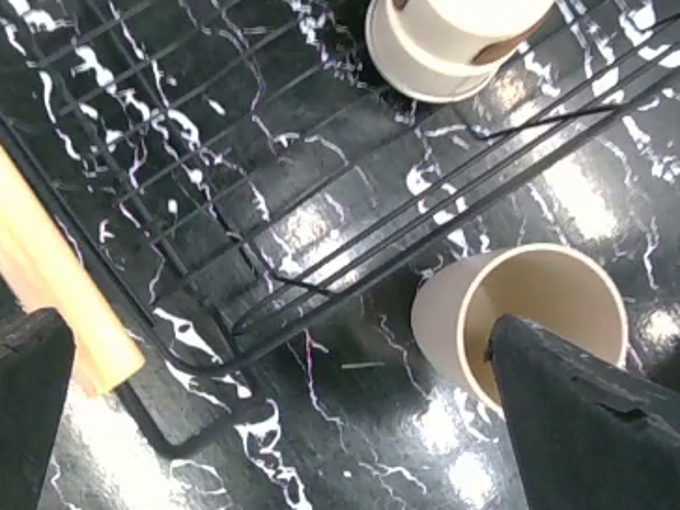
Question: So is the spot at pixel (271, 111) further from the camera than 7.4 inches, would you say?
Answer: yes

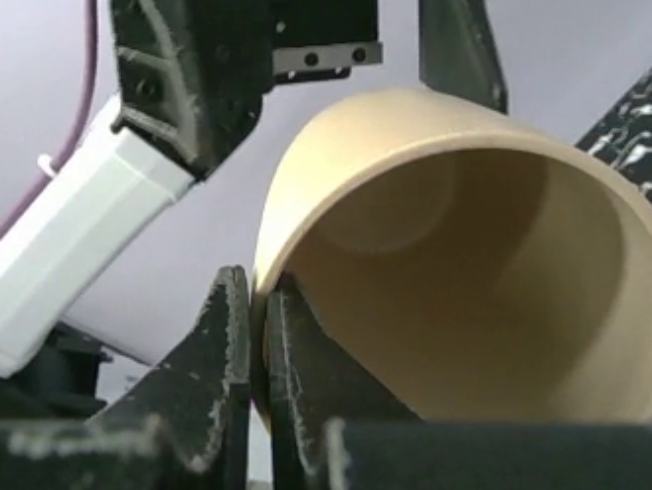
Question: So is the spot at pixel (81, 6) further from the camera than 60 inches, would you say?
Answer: no

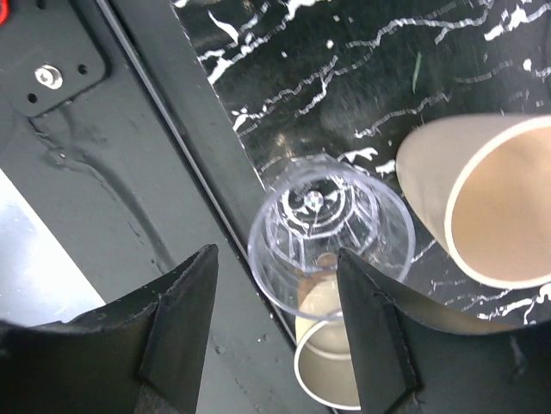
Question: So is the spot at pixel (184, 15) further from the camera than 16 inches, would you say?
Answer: no

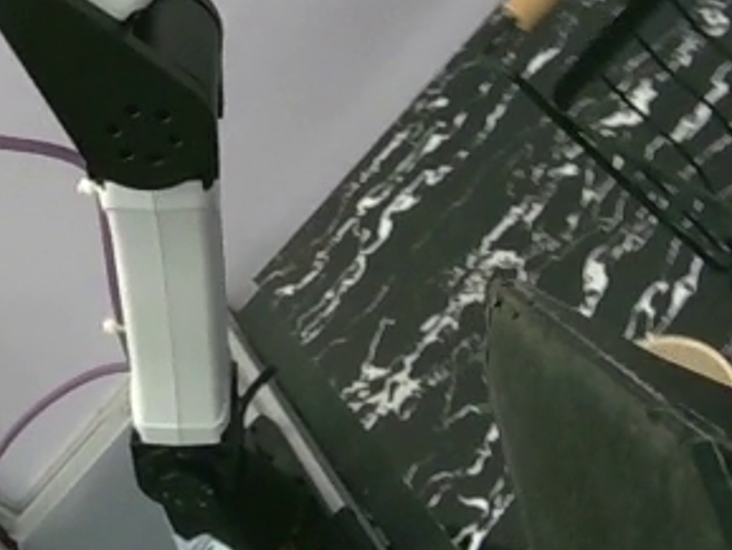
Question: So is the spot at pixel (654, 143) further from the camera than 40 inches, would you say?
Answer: no

